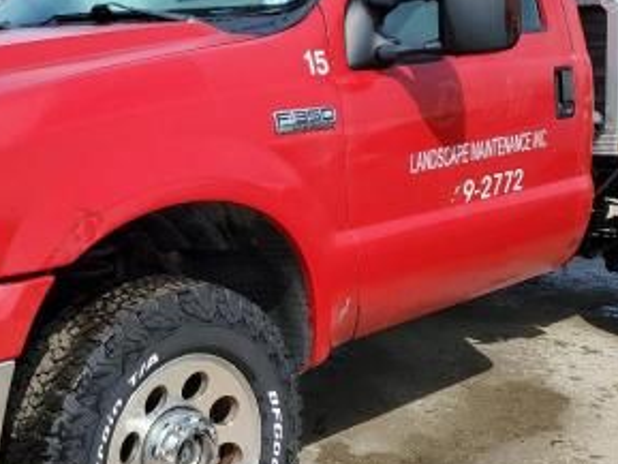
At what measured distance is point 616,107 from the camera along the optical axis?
187 inches

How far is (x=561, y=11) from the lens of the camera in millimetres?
4347

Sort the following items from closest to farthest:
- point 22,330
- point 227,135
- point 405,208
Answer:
point 22,330 < point 227,135 < point 405,208

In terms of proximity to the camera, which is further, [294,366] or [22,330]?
[294,366]

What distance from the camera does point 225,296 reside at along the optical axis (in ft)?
9.89

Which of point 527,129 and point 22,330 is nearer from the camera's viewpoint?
point 22,330

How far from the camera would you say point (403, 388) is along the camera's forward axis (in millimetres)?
4948

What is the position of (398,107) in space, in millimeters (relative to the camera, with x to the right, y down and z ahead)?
(274, -382, 3541)

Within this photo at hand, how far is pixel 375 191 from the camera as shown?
11.5 feet

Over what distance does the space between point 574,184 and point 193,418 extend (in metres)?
2.09

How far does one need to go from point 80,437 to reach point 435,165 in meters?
1.59

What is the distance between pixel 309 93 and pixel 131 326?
92 centimetres

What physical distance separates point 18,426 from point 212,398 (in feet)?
1.95

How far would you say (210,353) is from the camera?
2971 mm

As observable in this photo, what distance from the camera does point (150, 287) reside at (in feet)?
9.49

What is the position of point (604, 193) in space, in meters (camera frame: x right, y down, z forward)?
(1.33, -0.17, 5.26)

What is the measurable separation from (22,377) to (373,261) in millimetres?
1249

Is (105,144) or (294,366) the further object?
(294,366)

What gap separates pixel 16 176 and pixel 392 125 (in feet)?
4.50

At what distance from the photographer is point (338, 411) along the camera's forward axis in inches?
183

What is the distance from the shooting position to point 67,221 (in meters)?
2.60

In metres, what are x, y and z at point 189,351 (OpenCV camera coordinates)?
(-0.31, 0.31, 2.89)

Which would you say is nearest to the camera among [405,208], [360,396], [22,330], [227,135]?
[22,330]
